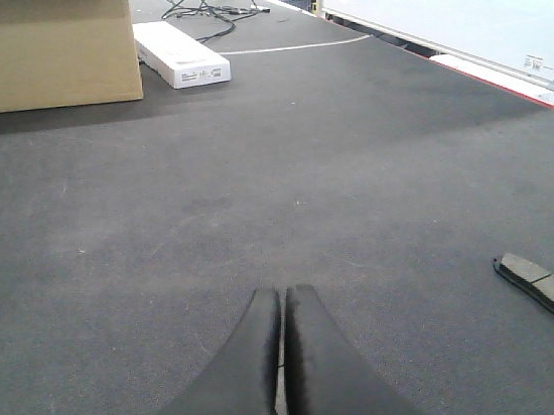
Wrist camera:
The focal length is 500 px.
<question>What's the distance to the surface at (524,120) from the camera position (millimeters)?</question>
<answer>It's roughly 924 mm from the lens.</answer>
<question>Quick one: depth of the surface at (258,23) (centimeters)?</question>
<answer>Approximately 179.3 cm.</answer>
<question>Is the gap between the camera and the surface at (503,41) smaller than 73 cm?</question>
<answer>no</answer>
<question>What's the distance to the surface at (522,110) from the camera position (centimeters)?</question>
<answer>96.9 cm or so.</answer>
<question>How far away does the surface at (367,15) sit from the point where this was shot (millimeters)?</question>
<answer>Depth: 1640 mm.</answer>
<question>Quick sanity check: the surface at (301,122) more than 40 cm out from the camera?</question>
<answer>yes</answer>
